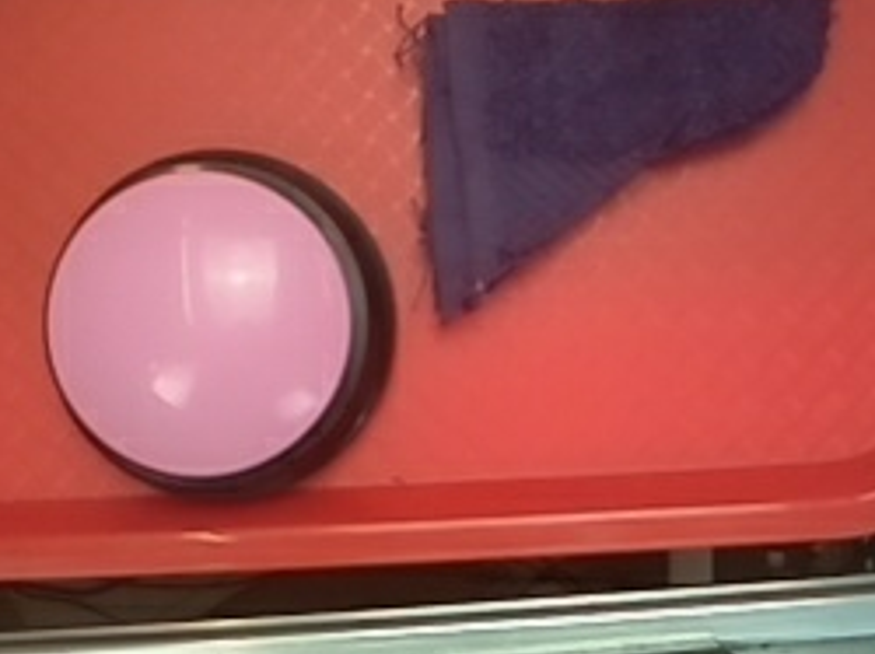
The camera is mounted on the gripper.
### Would pushing the pink-domed button at column 215, row 320 toward the purple rag send it rightward in this image?
Yes

### Which direction, left or right as seen in the image, should the purple rag be nudged to get it farther from the pink-domed button at column 215, row 320?
Right

